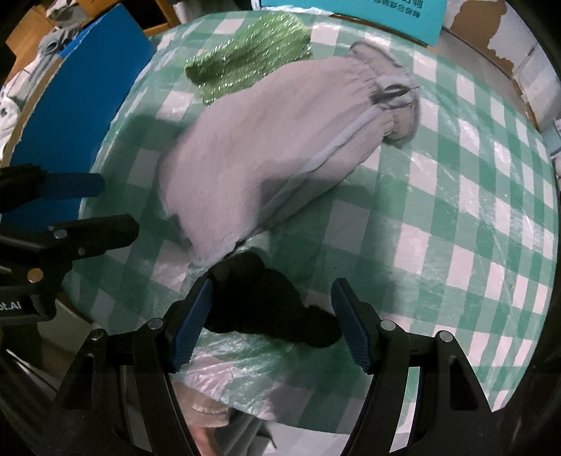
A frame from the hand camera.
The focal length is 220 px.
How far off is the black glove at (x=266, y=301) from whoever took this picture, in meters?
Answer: It's 0.116 m away.
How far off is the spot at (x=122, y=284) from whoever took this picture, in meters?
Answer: It's 0.151 m away.
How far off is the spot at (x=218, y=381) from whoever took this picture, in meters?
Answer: It's 0.121 m away.
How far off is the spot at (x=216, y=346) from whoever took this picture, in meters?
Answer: It's 0.132 m away.
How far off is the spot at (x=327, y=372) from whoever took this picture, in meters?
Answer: It's 0.121 m away.
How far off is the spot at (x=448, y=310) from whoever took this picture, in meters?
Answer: It's 0.126 m away.
